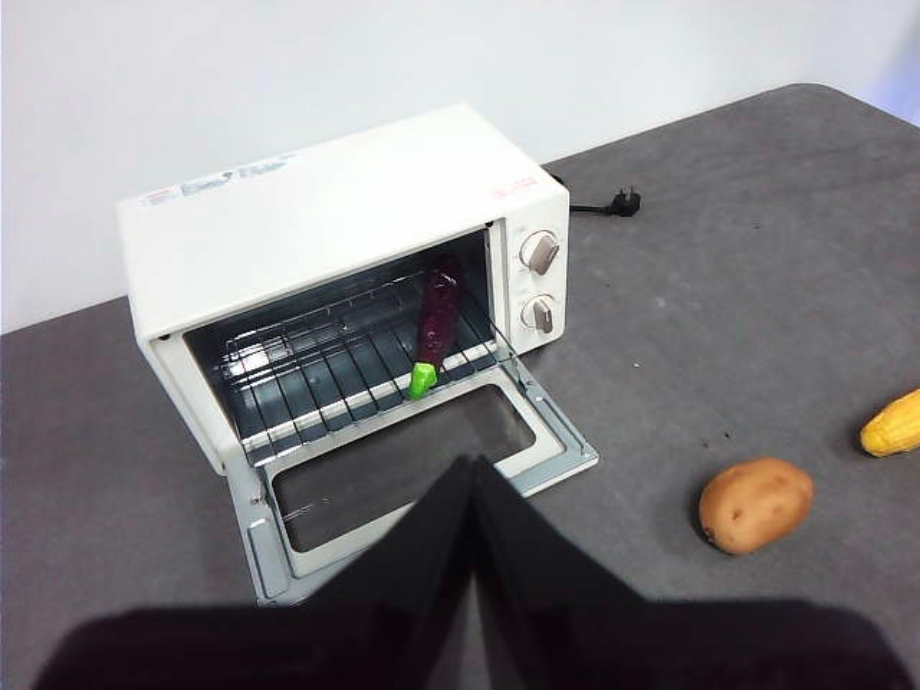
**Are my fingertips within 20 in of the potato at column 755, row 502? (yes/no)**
Yes

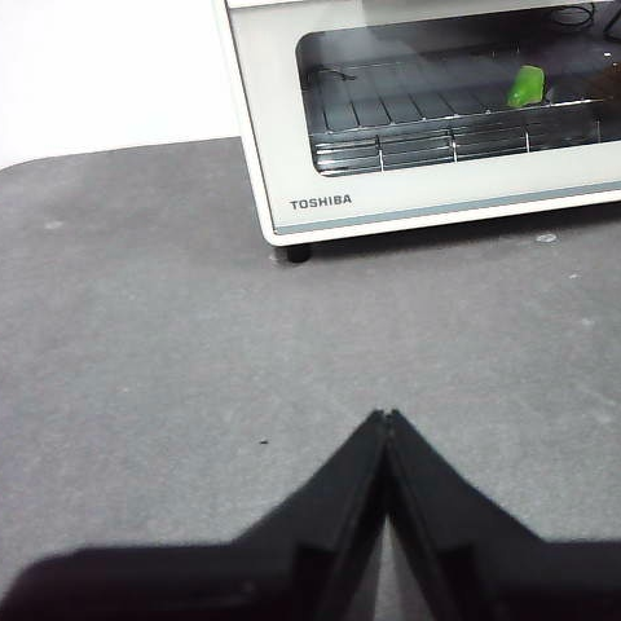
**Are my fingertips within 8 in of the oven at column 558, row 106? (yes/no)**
No

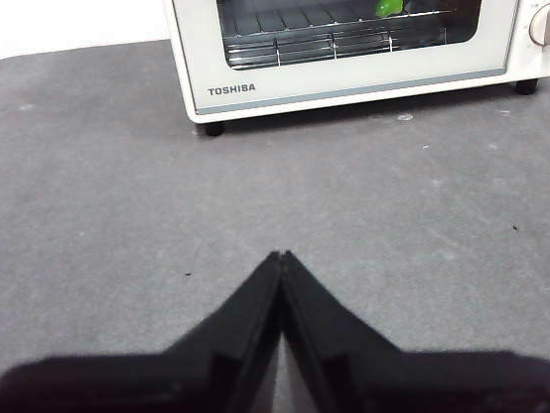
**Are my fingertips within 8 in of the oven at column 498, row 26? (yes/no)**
No

